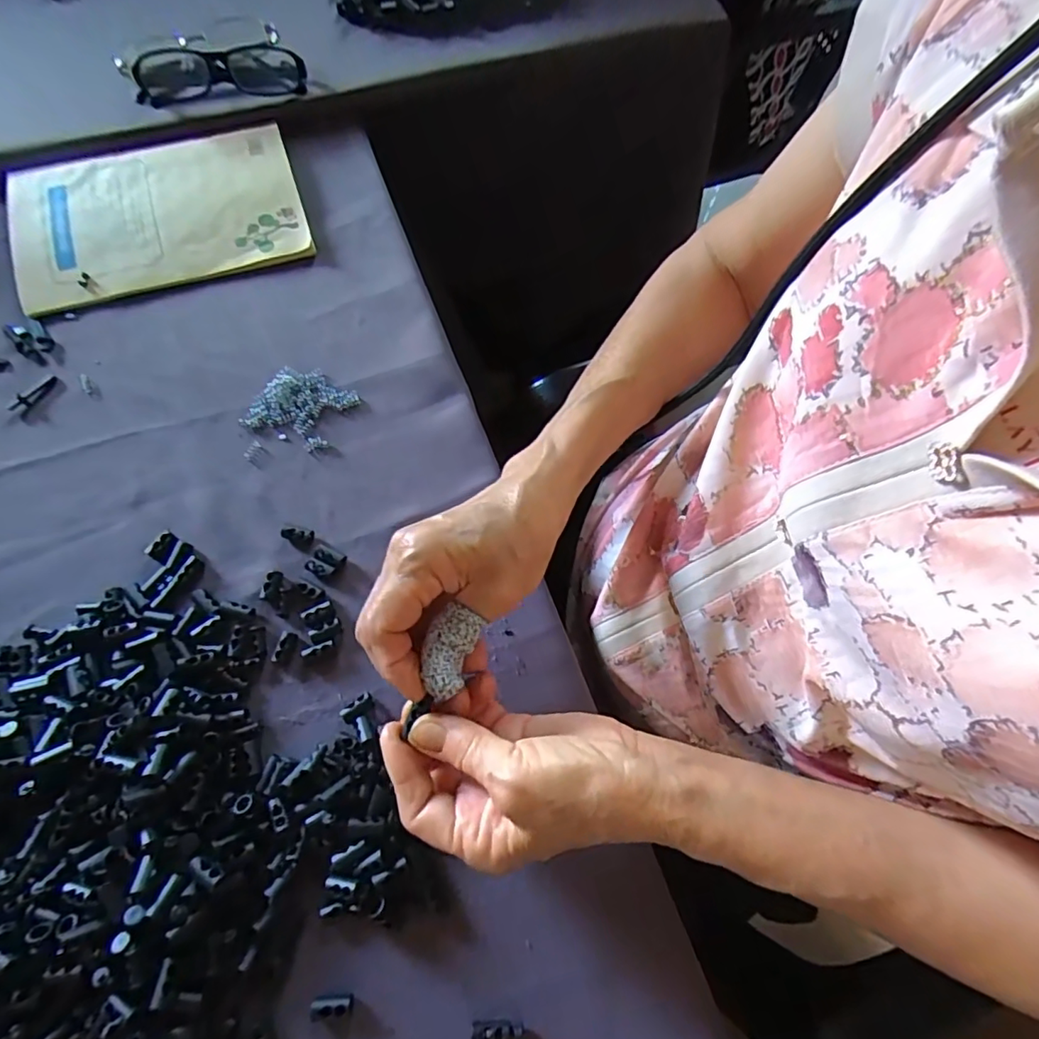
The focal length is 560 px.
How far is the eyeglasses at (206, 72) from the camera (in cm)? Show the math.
Edge pixels: (132, 79), (304, 63)
Actual size ≈ 14.2 cm
Size in pixels = √((304 − 132)² + (79 − 63)²) = 173 px
Depth = focal length × actual size ÷ size in pixels = 560 × 14.2 ÷ 173 = 46.0 cm
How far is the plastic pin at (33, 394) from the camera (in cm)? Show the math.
Edge pixels: (10, 412), (57, 377)
Actual size ≈ 4.0 cm
Size in pixels = √((57 − 10)² + (412 − 377)²) = 59 px
Depth = focal length × actual size ÷ size in pixels = 560 × 4.0 ÷ 59 = 38.0 cm
